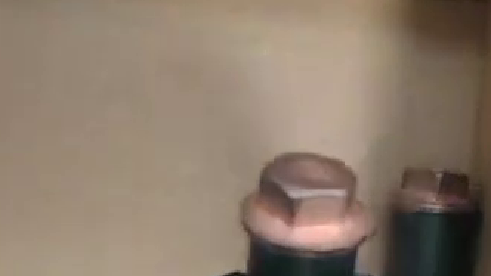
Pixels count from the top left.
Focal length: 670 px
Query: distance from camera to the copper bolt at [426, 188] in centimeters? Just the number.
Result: 14.5
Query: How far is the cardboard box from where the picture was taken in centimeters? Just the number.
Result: 16.7
